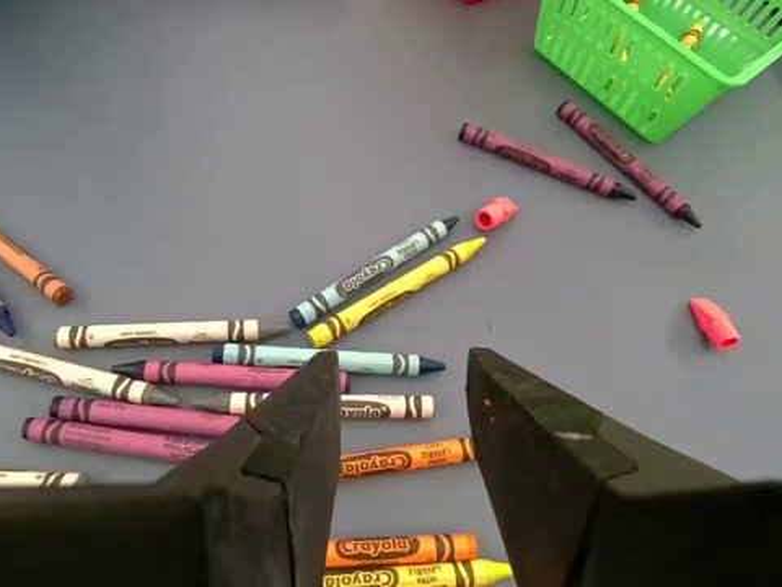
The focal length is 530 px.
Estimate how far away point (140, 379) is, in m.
0.201
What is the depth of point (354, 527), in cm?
18.8
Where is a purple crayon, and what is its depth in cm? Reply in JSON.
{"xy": [588, 129], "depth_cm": 27.2}
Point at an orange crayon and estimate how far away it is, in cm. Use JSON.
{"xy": [49, 284], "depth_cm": 21.1}
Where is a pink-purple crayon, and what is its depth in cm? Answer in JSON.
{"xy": [118, 414], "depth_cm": 19.1}
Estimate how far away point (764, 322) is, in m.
0.238
